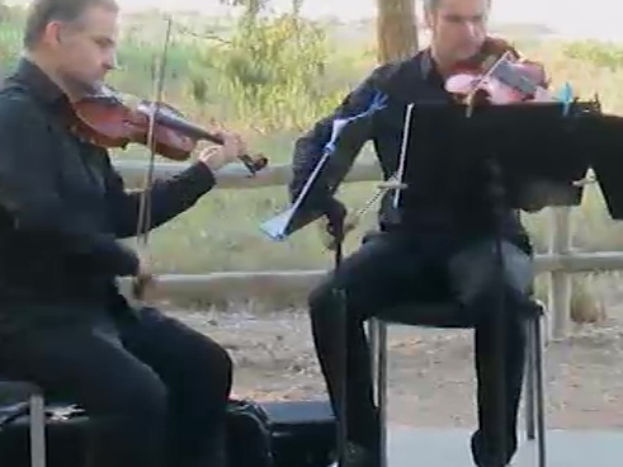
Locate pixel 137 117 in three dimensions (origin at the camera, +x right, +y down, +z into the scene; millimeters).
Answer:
(-282, -189, 2577)

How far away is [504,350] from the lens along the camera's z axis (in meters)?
2.81

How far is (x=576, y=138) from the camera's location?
8.03 ft

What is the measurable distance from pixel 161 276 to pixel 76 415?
2.00 meters

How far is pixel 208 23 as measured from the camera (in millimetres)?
5173

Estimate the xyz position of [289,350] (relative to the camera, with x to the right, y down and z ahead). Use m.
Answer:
(-0.07, 0.37, 4.95)

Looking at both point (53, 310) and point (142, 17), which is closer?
point (53, 310)

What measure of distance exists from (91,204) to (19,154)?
5.5 inches

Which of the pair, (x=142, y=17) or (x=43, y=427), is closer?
(x=43, y=427)

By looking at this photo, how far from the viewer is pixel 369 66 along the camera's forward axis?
17.1 ft

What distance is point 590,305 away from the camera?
5.08 m

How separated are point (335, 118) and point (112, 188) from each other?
415 mm

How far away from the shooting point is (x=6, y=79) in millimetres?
2485

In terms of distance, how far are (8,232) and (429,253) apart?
2.72 feet

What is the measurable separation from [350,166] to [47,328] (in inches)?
22.5

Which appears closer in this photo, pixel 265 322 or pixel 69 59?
pixel 69 59

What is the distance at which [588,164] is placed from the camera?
247cm

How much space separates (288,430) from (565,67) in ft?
7.47

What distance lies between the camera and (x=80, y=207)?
241cm

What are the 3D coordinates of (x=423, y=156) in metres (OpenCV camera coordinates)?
(0.18, -0.12, 2.54)

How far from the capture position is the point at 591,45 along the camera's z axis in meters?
5.04
